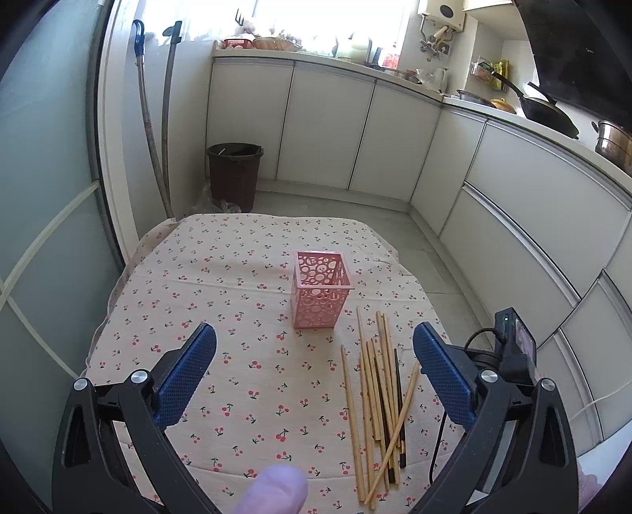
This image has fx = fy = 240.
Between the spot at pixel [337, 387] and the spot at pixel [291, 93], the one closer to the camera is the spot at pixel [337, 387].
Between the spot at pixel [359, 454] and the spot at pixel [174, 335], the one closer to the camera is the spot at pixel [359, 454].
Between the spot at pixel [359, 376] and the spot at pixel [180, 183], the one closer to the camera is the spot at pixel [359, 376].
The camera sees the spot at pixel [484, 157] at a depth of 77.2 centimeters.
